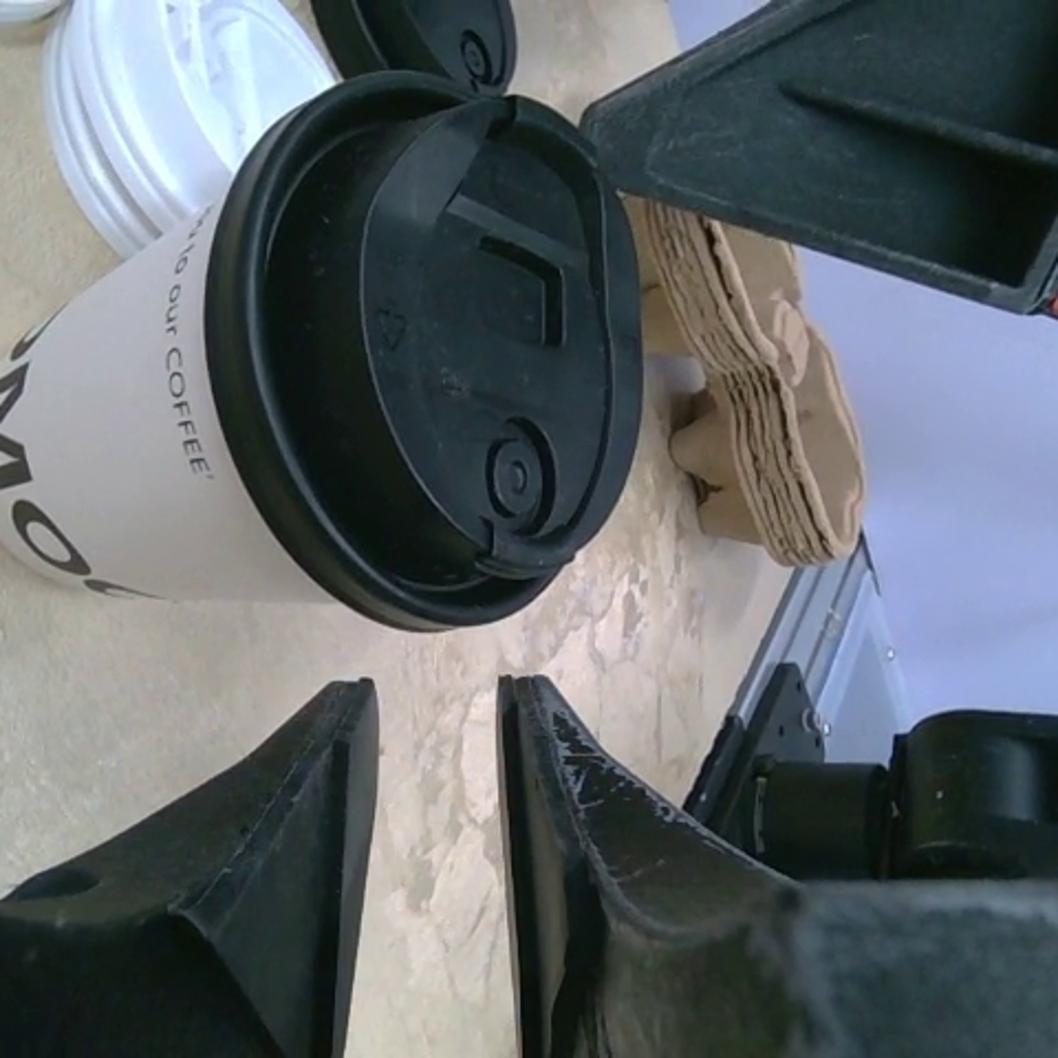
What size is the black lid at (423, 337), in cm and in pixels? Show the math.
Actual span ≈ 8.5 cm
Endpoints: (415, 75), (432, 628)
Apparent span = √((432 - 415)² + (628 - 75)²) = 553 px
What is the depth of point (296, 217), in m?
0.13
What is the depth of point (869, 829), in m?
0.43
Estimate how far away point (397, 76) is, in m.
0.14
